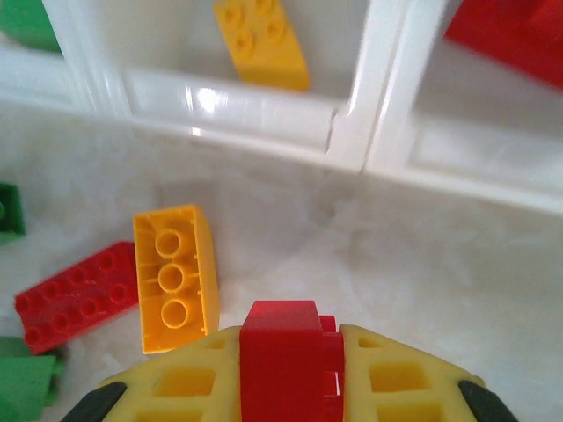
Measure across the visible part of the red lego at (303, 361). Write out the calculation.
Actual size ≈ 2.2 cm
Opposite edges: (240, 361), (343, 361)
Apparent size = 343 - 240 = 103 px
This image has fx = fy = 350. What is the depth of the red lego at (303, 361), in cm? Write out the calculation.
Depth = focal length · actual size / apparent size = 350 · 2.2 / 103 = 7.5 cm
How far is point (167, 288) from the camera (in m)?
0.158
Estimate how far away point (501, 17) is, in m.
0.146
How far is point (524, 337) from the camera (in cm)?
15.3
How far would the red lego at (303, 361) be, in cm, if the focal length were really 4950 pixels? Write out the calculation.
Depth = focal length · actual size / apparent size = 4950 · 2.2 / 103 = 105.7 cm
